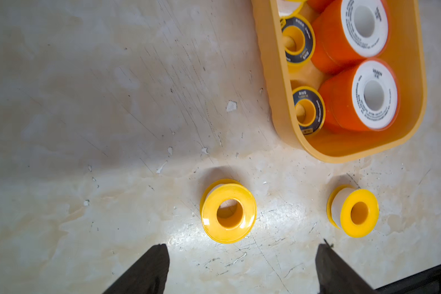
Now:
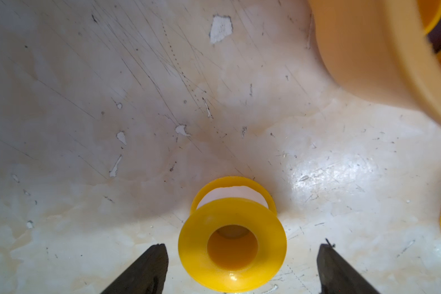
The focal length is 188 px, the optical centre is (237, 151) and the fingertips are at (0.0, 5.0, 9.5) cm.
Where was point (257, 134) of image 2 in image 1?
[243, 157]
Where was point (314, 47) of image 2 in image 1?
[271, 121]
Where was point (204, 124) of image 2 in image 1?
[217, 149]
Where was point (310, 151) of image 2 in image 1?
[267, 168]
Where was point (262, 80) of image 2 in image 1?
[247, 132]
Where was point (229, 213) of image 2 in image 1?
[231, 192]
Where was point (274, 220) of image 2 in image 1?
[252, 198]
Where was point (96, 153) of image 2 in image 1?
[152, 158]
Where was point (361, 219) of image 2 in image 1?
[291, 208]
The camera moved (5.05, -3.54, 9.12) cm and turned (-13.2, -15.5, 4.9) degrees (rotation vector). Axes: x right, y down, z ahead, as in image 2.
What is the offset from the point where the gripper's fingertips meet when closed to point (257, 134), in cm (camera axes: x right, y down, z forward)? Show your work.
Match in image 1: (243, 157)
Lens distortion: small
Without the rotation = (243, 157) rotated by (13.2, 15.5, -4.9) degrees = (295, 109)
Disparity in x = 295 − 257 = 38 px
Pixels from centre = 295 − 237 = 58 px
Depth = (focal length × move right − pixels from centre × move ahead) / disparity = (188 × 5.05 − 58 × 9.12) / 38 = (949.4 − 528.96) / 38 = 420.44 / 38 = 11.1 cm
Right of the camera = (x − centre x) × depth / focal length = (257 − 237) × 11.1 / 188 = 1.2 cm
Down from the camera = (y − centre y) × depth / focal length = (134 − 151) × 11.1 / 188 = -1.0 cm
From the fingertips = (right, down, depth) − fingertips = (1.2, -1.0, 11.1) − (0.0, 5.0, 9.5) = (1.2, -6.0, 1.6) cm
Between the fingers? no
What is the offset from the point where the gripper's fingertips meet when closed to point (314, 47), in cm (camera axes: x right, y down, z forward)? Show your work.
Match in image 1: (271, 121)
Lens distortion: small, but non-square pixels can throw off triangulation
Estimated depth ≈ 9.8 cm
Right of the camera ≈ 4.1 cm
Down from the camera ≈ -5.1 cm
From the fingertips = (right, down, depth) − fingertips = (4.1, -5.1, 9.8) − (0.0, 5.0, 9.5) = (4.1, -10.1, 0.3) cm
Between the fingers? no
